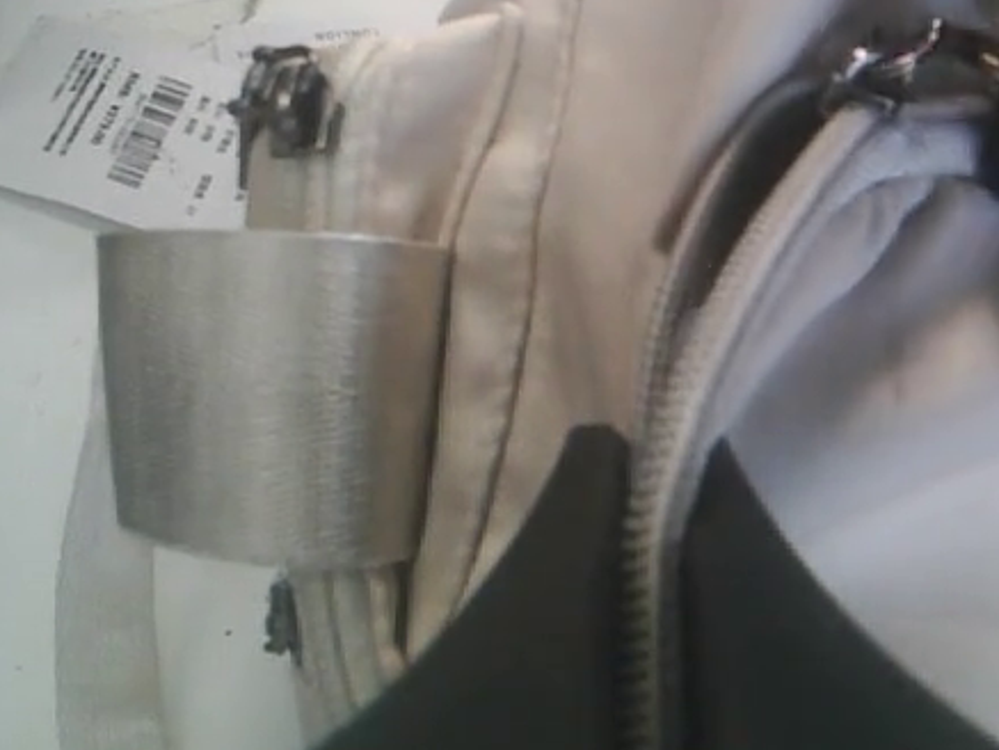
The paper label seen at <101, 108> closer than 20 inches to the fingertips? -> Yep.
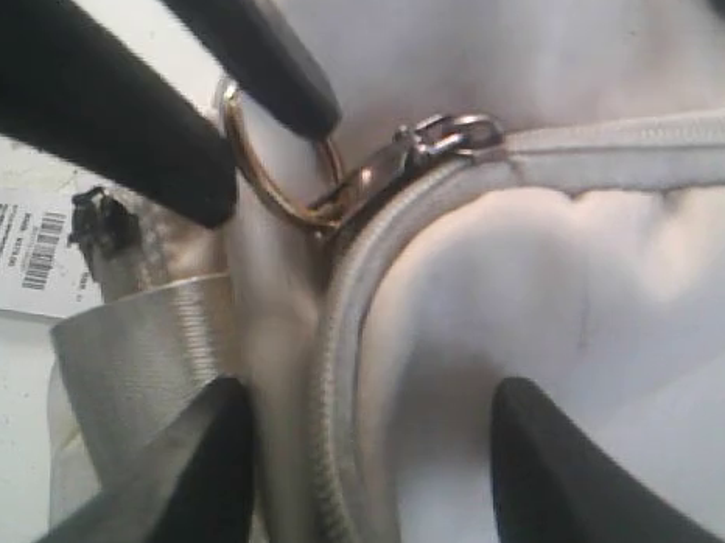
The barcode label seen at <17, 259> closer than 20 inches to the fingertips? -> Yep.
